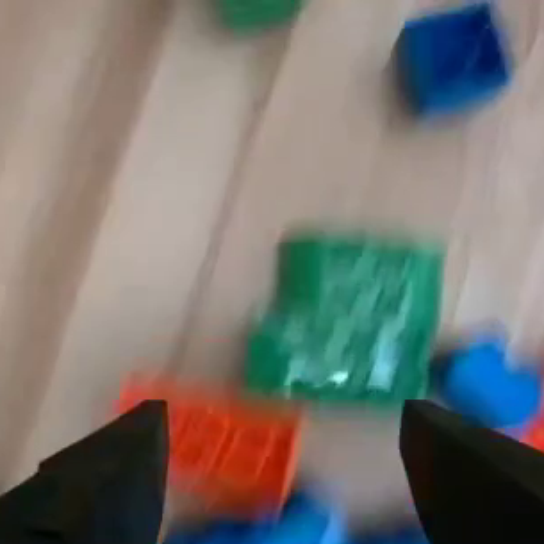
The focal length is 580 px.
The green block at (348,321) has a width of 6.0 cm.
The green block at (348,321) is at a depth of 19.7 cm.
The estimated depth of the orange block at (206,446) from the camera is 18.9 cm.
